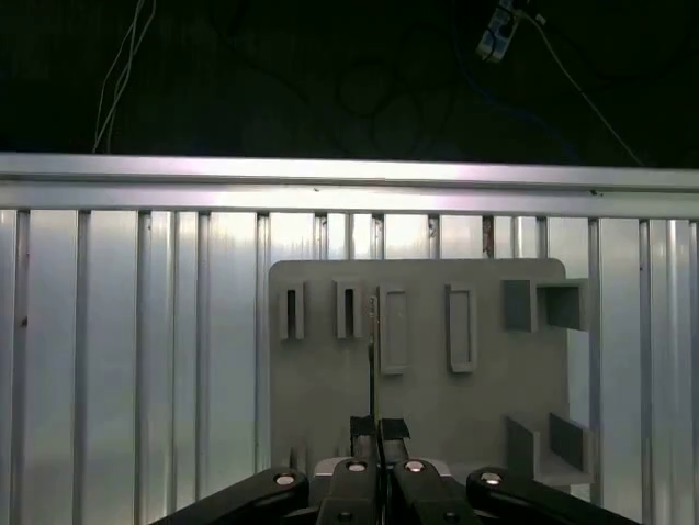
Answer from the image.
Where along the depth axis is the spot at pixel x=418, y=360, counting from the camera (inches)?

Roughly 12 inches

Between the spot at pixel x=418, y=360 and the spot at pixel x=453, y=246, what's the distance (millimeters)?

Roughly 83 millimeters

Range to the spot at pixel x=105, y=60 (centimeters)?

Roughly 111 centimeters

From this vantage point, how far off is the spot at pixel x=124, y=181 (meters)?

Roughly 0.30 meters

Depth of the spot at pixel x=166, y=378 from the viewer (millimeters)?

Roughly 290 millimeters

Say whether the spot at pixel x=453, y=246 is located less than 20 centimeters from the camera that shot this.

No

